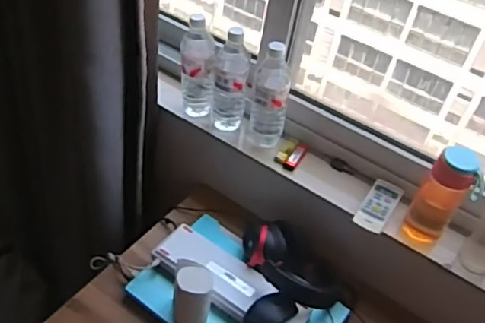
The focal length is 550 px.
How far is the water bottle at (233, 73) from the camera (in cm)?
112.5
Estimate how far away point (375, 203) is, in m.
1.043
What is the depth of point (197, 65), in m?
1.135
